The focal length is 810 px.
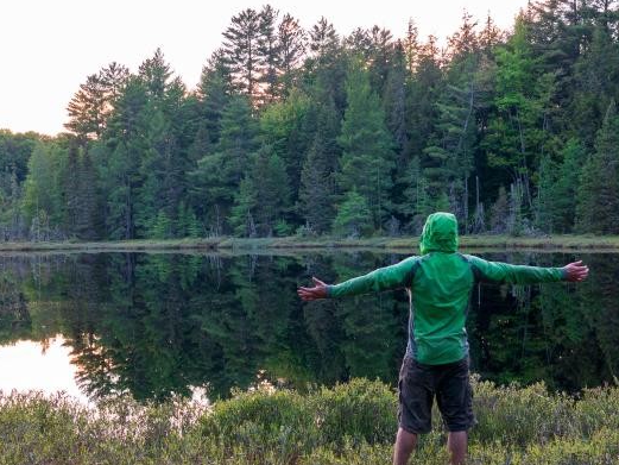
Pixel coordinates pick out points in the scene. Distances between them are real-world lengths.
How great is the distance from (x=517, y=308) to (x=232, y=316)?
1029 centimetres

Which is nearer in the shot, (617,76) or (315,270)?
(315,270)

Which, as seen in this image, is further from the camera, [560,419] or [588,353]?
[588,353]

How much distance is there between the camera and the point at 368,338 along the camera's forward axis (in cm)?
2168

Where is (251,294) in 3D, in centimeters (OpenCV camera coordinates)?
(-251, 267, 3449)

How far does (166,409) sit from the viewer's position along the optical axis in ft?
38.0

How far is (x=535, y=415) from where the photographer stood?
33.3 ft

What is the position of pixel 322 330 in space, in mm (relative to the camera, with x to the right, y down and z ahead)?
(368, 2880, 23692)

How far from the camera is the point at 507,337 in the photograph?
22.3m

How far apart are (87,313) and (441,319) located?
22.8 m

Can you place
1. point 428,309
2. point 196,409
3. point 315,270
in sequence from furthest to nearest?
point 315,270, point 196,409, point 428,309

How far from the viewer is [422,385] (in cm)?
769

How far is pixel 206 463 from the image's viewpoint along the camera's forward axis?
8.43 meters

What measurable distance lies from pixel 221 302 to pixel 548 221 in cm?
4339

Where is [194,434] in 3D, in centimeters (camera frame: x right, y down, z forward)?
(-146, 256, 1011)

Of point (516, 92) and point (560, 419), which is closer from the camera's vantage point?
point (560, 419)

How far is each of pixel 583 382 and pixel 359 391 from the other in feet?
20.8

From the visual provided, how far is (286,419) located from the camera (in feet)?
34.6

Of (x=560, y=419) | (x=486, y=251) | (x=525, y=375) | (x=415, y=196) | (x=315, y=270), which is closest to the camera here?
(x=560, y=419)

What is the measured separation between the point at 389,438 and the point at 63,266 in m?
50.4

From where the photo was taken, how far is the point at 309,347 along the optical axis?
20550 millimetres

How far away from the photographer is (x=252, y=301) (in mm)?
31711

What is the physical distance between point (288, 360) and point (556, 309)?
1255 centimetres
